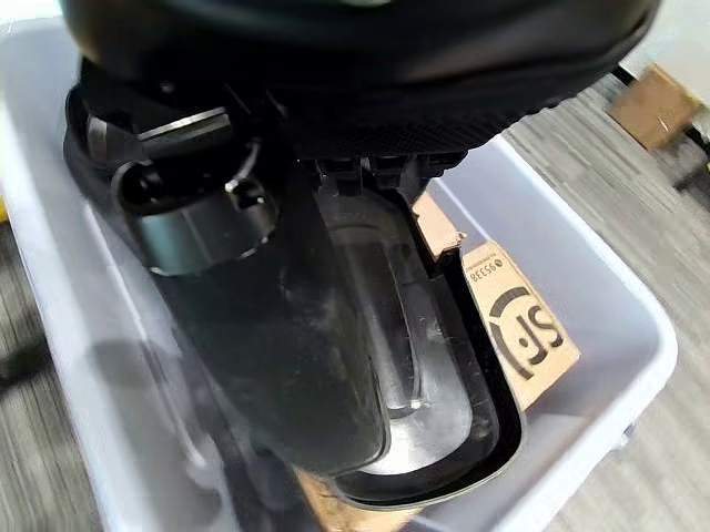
please estimate depth for pixel [682, 241]
About 108.3 cm
Pixel [597, 254] is how far from the camera?
About 31.6 cm
Determine the distance from pixel [642, 457] to pixel [328, 170].
About 97.5 cm
Say whether pixel [181, 221] sits closer to the lens than pixel [328, 170] does. Yes or no?
Yes
Tell me if pixel [642, 457] is farther away than pixel [325, 324]. Yes or no?
Yes
